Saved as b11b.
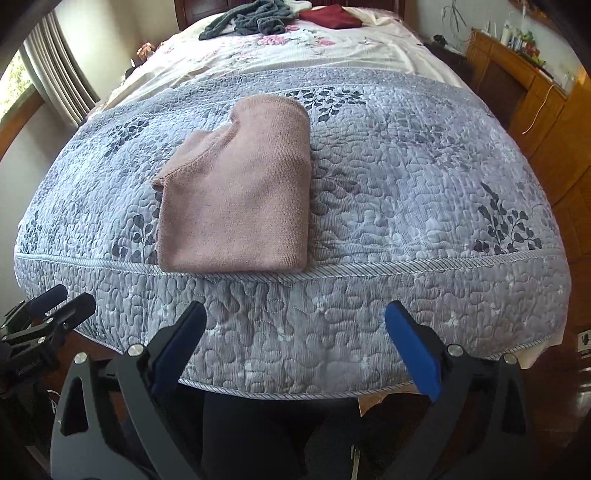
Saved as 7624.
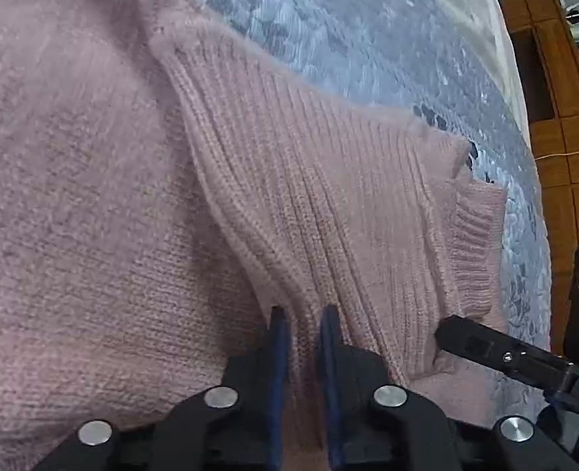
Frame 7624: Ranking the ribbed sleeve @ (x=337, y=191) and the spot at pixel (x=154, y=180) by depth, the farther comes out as the ribbed sleeve @ (x=337, y=191).
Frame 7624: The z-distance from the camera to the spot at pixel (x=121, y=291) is 103mm.
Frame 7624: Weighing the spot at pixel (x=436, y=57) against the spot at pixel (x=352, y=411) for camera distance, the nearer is the spot at pixel (x=352, y=411).
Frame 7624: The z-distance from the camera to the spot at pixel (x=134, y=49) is 115mm.
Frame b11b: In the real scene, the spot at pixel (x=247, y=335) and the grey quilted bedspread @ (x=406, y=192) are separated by 302mm, point to point.
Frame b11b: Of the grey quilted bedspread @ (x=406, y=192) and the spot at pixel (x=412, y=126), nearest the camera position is the grey quilted bedspread @ (x=406, y=192).
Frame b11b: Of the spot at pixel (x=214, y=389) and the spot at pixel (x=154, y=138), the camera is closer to the spot at pixel (x=214, y=389).
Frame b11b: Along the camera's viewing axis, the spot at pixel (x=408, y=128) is 379mm out.
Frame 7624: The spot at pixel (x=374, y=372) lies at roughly 96mm from the camera.
